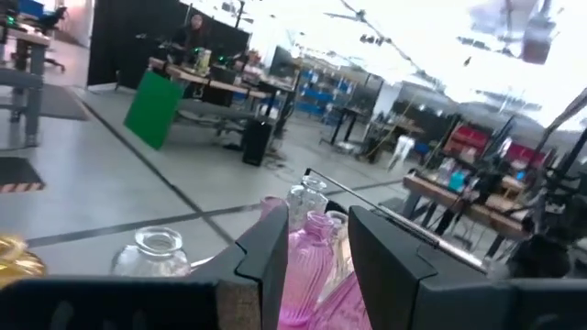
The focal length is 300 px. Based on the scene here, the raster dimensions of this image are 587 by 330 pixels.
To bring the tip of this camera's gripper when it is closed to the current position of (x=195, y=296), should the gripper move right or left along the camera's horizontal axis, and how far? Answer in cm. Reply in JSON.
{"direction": "left", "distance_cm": 2.2}

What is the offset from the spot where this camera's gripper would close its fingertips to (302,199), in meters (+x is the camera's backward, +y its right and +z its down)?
(-0.268, -0.001, 0.021)

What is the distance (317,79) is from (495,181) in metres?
4.25

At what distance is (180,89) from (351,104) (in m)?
3.35

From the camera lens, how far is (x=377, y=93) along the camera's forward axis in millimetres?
5324

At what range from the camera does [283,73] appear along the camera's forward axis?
4.37 m

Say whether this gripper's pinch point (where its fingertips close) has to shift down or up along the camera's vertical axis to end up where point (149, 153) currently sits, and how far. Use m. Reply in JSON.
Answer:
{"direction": "up", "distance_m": 0.164}

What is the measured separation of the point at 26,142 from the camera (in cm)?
233.7

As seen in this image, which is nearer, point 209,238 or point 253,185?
point 209,238

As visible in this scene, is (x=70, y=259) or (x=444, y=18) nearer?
(x=70, y=259)

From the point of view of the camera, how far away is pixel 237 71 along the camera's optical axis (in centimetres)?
364.3

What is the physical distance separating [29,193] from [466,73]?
552.2 centimetres

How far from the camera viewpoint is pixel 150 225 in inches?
75.13

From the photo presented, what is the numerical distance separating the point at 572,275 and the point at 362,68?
204.19 inches

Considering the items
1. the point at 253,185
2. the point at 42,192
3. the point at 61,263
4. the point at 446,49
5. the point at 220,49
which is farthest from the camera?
the point at 446,49

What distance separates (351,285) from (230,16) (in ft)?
16.13

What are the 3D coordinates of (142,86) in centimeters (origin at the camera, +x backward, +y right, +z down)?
(-336.6, -174.0, -92.7)

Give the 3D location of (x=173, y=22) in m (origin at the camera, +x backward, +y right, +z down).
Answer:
(-4.288, -1.766, -2.117)

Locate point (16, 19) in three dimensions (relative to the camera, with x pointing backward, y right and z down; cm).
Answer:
(-206.0, -194.8, -103.4)

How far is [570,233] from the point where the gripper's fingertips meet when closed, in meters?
0.72

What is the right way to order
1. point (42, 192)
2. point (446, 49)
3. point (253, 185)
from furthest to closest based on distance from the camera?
point (446, 49) > point (253, 185) > point (42, 192)

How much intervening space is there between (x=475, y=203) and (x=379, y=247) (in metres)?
1.84

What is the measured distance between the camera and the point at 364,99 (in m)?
5.41

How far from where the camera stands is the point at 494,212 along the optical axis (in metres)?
1.60

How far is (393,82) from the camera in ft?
17.13

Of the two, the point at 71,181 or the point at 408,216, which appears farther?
the point at 71,181

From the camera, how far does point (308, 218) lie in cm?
30.6
